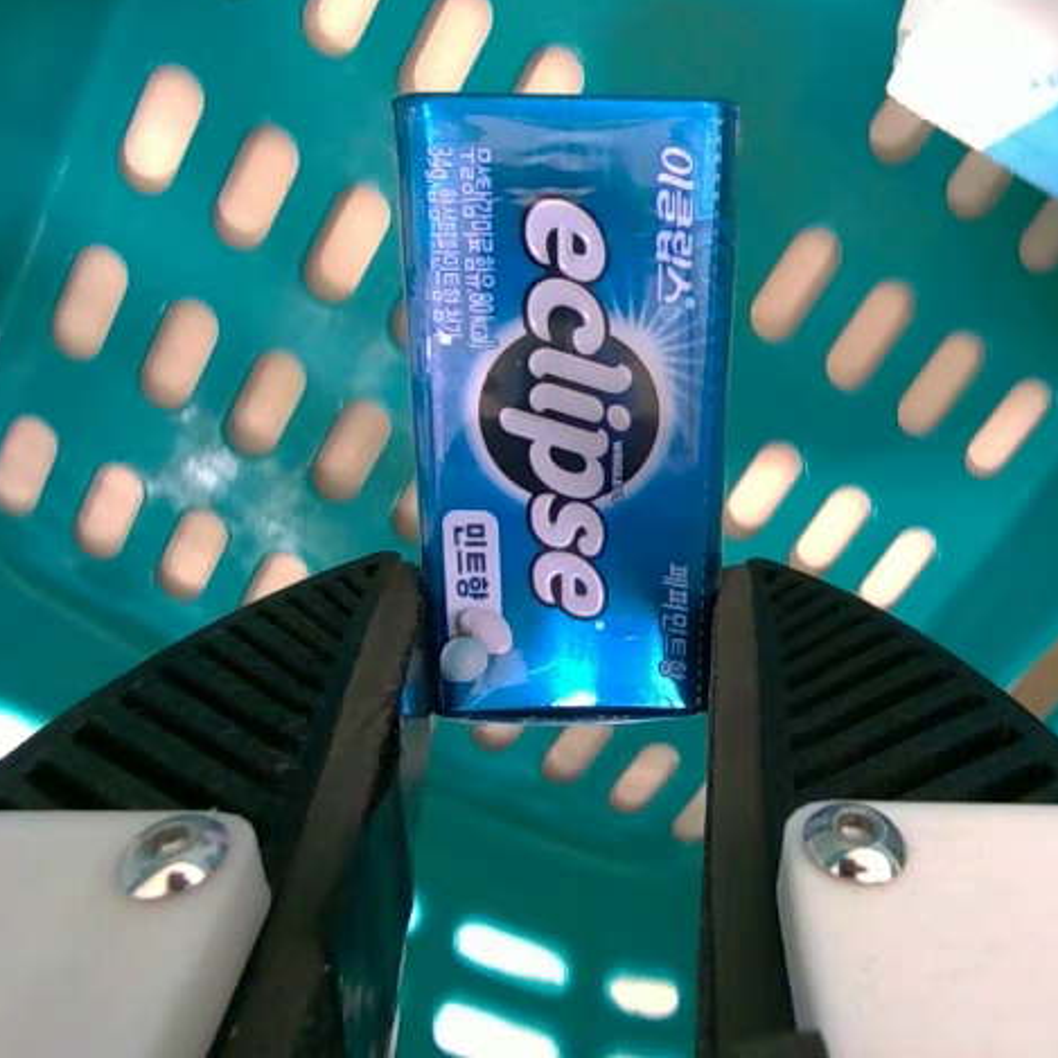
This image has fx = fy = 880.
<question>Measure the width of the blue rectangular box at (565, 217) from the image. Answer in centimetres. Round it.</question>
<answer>Around 4 centimetres across.</answer>
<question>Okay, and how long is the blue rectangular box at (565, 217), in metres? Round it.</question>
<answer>I'd put the blue rectangular box at (565, 217) at 0.08 metres.</answer>
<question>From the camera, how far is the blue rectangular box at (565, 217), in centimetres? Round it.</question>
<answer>It's about 10 centimetres away.</answer>
